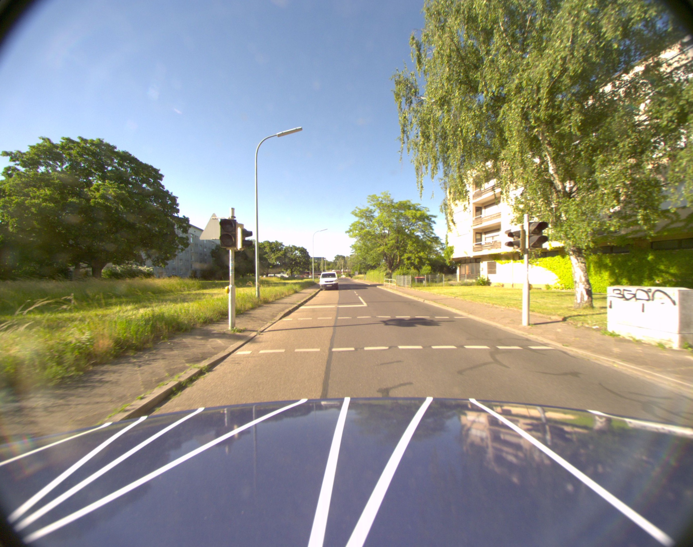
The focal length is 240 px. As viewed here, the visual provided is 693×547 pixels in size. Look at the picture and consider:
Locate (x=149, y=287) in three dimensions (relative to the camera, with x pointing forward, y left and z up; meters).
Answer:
(15.96, 13.01, -0.73)

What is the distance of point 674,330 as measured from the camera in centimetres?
463

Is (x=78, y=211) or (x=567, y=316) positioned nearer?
(x=567, y=316)

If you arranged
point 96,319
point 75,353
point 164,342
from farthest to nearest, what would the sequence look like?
point 96,319 > point 164,342 > point 75,353

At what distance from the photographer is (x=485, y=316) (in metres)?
9.48

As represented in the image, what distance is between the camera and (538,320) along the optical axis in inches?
322

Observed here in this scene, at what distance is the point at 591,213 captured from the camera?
7.00 metres

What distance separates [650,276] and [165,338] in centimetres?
2278

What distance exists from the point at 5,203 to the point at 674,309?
35.3 metres

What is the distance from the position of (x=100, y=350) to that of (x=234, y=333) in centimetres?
265

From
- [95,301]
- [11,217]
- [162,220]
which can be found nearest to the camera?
[95,301]

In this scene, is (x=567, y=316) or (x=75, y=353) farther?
(x=567, y=316)

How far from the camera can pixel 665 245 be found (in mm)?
14597

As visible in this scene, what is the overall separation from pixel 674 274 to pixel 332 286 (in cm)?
2174

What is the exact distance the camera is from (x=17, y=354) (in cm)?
371

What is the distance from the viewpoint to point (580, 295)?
27.3 feet

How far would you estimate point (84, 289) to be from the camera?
12.5 meters

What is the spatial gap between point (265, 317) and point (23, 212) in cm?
2450

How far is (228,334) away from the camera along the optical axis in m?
6.49

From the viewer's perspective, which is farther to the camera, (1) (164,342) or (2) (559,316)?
(2) (559,316)

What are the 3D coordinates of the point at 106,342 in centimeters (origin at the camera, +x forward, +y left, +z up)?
(453, 449, -122)

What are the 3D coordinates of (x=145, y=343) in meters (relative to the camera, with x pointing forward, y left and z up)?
(5.32, 4.43, -1.47)

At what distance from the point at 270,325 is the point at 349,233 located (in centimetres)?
3476
